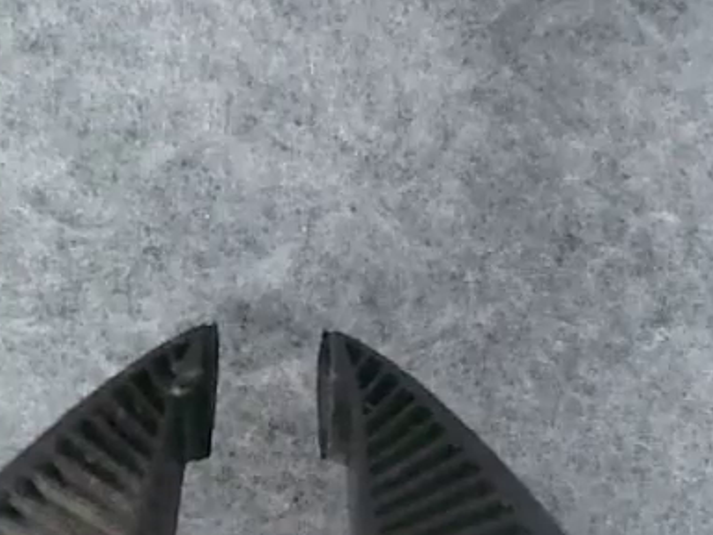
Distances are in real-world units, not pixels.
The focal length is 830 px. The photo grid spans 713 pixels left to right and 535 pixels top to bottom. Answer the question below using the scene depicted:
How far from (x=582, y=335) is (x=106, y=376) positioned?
0.272 feet

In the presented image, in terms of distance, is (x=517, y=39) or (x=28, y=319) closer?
(x=28, y=319)

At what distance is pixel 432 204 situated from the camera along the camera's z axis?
149 mm

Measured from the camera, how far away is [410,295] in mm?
146

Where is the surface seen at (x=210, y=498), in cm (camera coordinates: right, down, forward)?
(-2.4, 3.7, 13.6)

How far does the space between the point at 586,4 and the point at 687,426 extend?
0.262 ft

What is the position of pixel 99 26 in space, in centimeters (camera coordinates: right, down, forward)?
(-4.4, -4.1, 14.0)

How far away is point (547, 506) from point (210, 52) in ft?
0.322

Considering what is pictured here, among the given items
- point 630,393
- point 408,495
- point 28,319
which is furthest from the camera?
point 630,393

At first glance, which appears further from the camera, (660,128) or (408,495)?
(660,128)

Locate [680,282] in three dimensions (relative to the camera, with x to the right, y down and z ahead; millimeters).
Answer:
(59, 3, 158)

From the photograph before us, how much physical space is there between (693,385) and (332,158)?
0.254 feet

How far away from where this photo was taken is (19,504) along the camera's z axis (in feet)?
0.290

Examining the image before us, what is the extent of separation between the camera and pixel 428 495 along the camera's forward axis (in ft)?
0.329

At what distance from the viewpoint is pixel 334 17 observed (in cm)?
14.9

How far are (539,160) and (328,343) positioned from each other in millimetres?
54

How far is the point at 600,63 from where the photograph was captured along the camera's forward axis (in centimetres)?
15.8

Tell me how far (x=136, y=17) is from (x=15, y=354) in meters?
0.060

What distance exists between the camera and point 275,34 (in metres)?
0.146

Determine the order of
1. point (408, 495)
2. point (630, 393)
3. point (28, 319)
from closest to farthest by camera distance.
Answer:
1. point (408, 495)
2. point (28, 319)
3. point (630, 393)

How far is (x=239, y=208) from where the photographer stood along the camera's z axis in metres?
0.142

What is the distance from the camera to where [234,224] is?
0.463ft

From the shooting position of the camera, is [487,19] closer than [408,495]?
No
